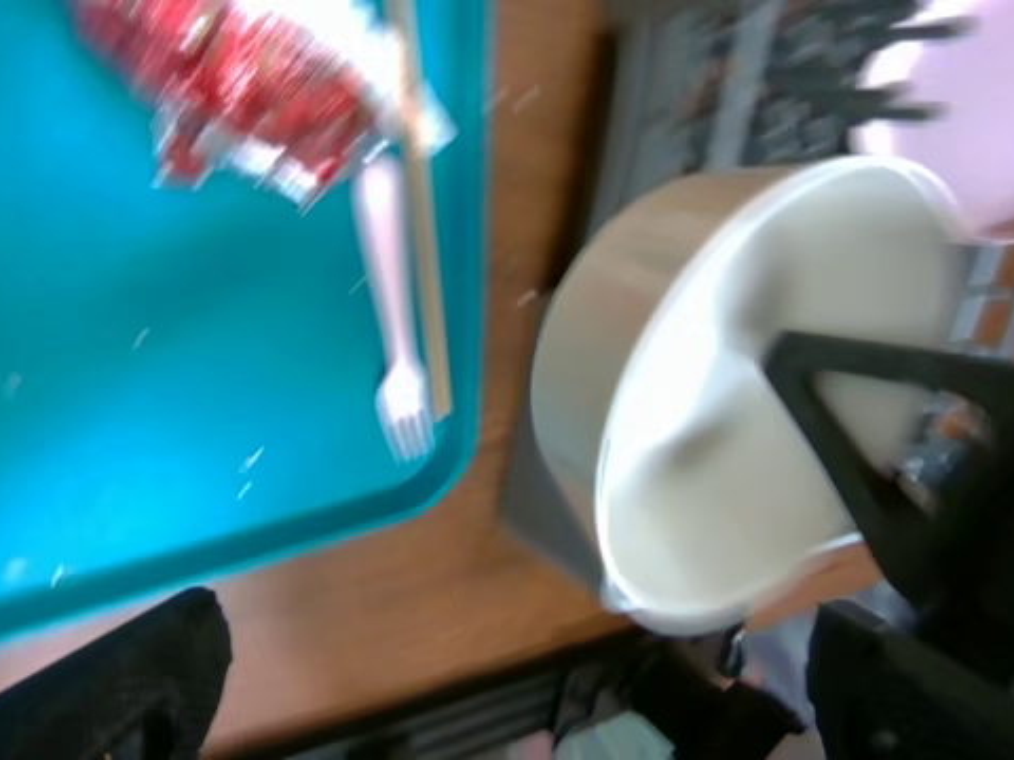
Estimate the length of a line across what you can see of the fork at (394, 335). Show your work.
True size ~ 16.3 cm
Endpoints: (373, 160), (410, 460)
Apparent size = sqrt((410 - 373)**2 + (460 - 160)**2) = 302 px
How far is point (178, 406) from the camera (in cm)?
30.9
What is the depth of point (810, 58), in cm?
43.8
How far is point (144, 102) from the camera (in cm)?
26.6
